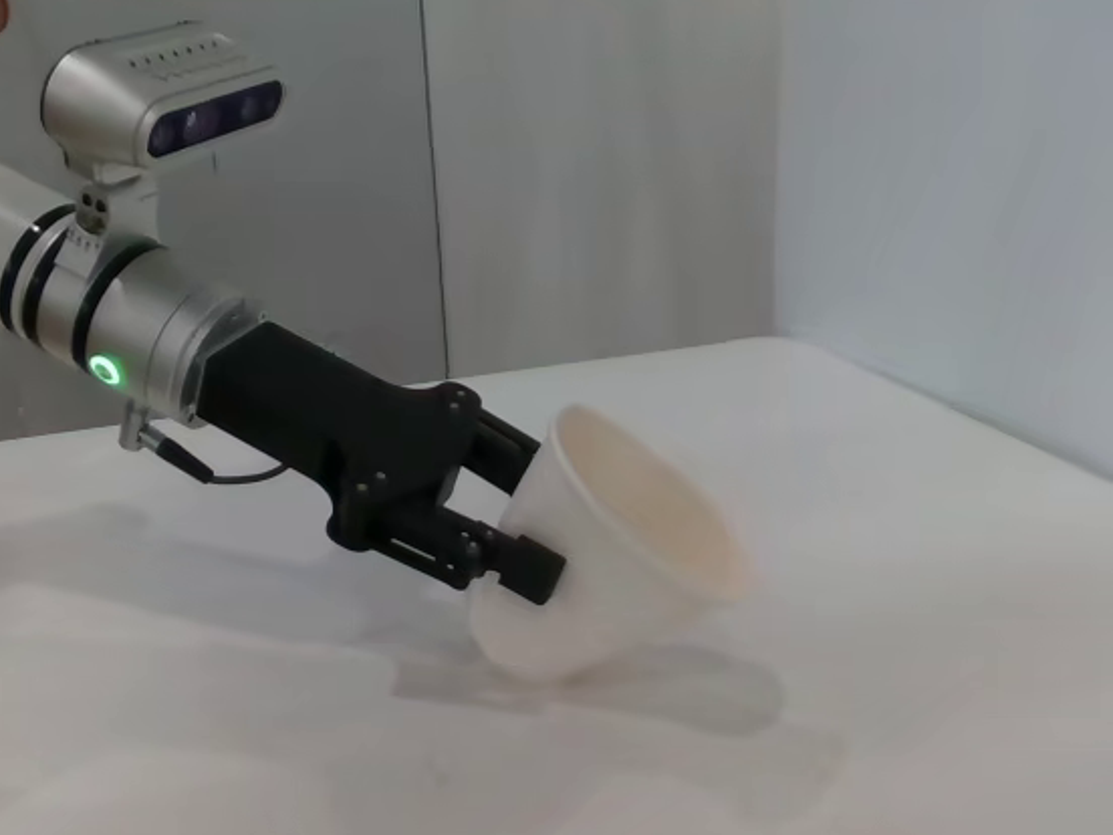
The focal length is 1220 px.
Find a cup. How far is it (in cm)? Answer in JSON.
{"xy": [617, 553], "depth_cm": 38.5}
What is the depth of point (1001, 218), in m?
0.63
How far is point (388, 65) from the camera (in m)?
1.72
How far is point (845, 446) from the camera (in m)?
0.65
